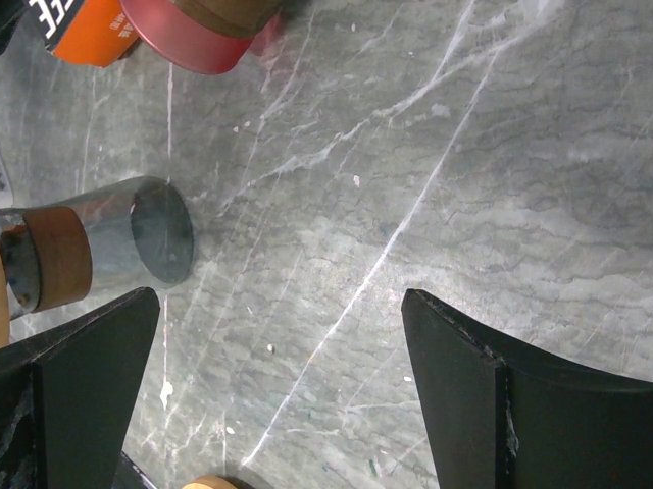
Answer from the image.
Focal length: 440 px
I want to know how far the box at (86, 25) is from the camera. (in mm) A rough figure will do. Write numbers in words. two hundred eighty-seven millimetres
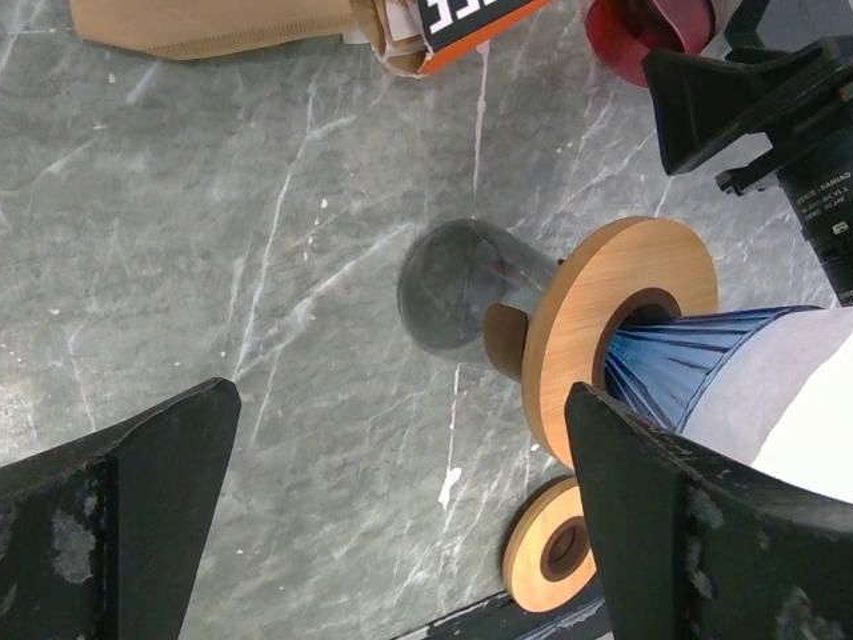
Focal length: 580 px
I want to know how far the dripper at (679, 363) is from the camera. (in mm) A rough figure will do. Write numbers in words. two hundred nine millimetres
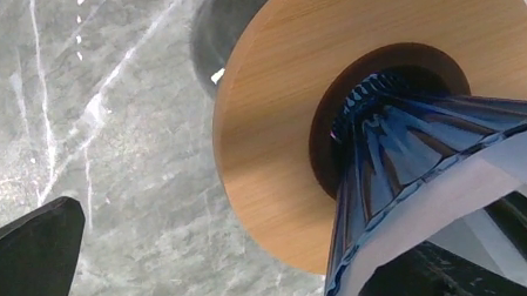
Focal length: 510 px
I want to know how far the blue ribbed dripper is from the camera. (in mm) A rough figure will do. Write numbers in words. one hundred twenty-eight millimetres
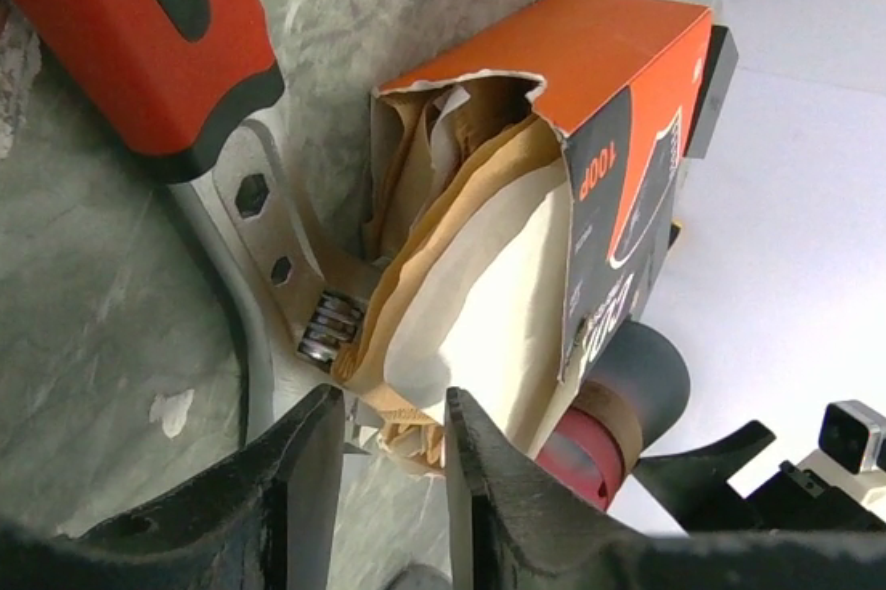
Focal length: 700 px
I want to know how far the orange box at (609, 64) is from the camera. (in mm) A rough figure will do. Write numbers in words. one hundred seventy-seven millimetres
